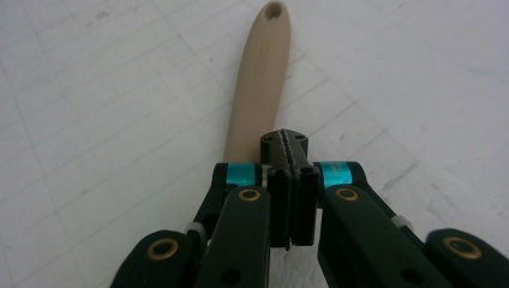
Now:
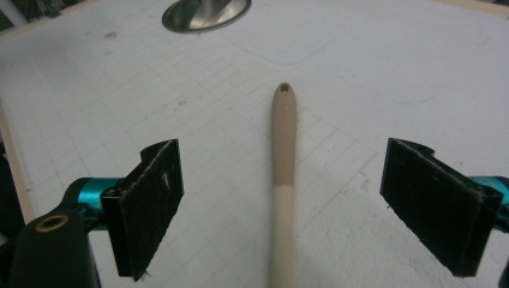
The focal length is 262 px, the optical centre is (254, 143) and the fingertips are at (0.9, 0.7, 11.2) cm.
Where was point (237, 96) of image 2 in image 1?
[194, 16]
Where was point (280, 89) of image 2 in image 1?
[265, 12]
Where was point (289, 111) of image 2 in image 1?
[276, 56]
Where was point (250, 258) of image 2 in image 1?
out of view
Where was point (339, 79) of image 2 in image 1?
[373, 10]
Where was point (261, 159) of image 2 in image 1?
[211, 139]
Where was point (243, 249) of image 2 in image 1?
out of view
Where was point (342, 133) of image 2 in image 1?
[363, 114]
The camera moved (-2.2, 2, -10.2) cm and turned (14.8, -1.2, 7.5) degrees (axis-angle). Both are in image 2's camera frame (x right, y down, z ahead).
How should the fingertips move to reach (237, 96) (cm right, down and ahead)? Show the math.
In image 1: (194, 16)
Lens distortion: small
With the camera's turn undone = (194, 16) rotated by (-14.8, 1.2, -7.5) degrees = (194, 100)
Shift in x = 194 - 237 = -43 px
Pixels from centre = 194 - 254 = -60 px
Depth = (focal length * move right - pixels from centre * move ahead) / shift = (262 * (-2.2) - (-60) * (-10.2)) / (-43) = (-576.4 - 612) / (-43) = -1188.4 / (-43) = 27.6 cm
Right of the camera = (x - centre x) * depth / focal length = (237 - 254) * 27.6 / 262 = -1.8 cm
Down from the camera = (y - centre y) * depth / focal length = (96 - 143) * 27.6 / 262 = -5.0 cm
Offset = (right, down, depth) - fingertips = (-1.8, -5.0, 27.6) - (0.9, 0.7, 11.2) = (-2.7, -5.7, 16.4) cm
Between the fingers? no
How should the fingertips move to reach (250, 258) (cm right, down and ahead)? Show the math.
In image 1: out of view, so can't triangulate
Depth by eye ≈ 17.4 cm
Right of the camera = (x - centre x) * depth / focal length = (250 - 254) * 17.4 / 262 = -0.3 cm
Down from the camera = (y - centre y) * depth / focal length = (258 - 143) * 17.4 / 262 = 7.6 cm
Offset = (right, down, depth) - fingertips = (-0.3, 7.6, 17.4) - (0.9, 0.7, 11.2) = (-1.2, 6.9, 6.2) cm
Between the fingers? no
